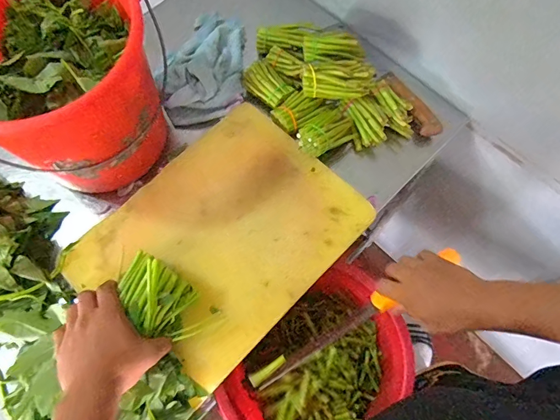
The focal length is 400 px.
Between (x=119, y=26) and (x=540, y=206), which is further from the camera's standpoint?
(x=540, y=206)

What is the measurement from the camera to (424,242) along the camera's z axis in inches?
44.17

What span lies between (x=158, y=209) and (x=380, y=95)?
1.328 feet

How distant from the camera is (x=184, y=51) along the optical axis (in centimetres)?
73.4

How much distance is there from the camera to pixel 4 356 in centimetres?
57.8

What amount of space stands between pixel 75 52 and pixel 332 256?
0.45 meters

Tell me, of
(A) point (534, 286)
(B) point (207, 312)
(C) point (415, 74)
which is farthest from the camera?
(C) point (415, 74)

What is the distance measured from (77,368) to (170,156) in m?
0.37

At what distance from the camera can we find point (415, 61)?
28.58 inches

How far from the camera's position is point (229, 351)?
55.8 cm

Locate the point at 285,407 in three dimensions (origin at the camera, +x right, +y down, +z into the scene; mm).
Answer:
(8, 299, 612)

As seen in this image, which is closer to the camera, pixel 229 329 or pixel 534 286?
pixel 534 286

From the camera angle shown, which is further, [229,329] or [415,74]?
[415,74]

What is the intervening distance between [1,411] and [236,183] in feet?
1.50

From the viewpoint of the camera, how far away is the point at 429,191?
947 millimetres

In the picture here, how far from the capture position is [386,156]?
73.2 centimetres

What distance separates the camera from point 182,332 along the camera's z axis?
0.56m

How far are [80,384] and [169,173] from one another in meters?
0.33

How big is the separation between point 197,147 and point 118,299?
0.27 m

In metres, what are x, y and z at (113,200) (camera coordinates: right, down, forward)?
(-0.273, -0.016, 0.660)

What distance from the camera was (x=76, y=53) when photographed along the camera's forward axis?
1.716 ft

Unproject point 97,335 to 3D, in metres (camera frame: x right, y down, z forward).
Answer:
(-0.207, 0.142, 0.458)

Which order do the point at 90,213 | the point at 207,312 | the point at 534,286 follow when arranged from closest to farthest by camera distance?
the point at 534,286 < the point at 207,312 < the point at 90,213
